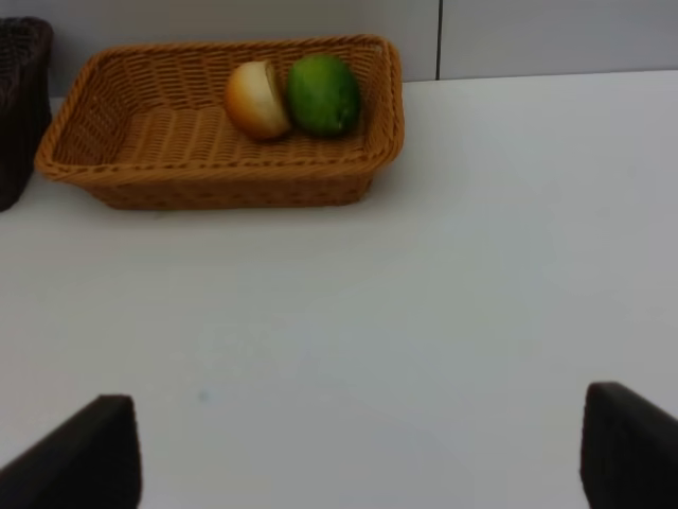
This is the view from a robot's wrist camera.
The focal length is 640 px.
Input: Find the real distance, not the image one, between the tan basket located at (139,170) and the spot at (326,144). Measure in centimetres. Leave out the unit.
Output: 16.5
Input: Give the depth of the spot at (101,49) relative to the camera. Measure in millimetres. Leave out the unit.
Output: 615
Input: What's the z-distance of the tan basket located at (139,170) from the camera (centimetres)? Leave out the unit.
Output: 46.5
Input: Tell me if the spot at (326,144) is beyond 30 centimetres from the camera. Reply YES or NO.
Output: YES
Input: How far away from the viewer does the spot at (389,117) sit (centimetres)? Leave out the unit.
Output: 49.2
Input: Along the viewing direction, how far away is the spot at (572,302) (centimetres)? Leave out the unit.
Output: 42.9
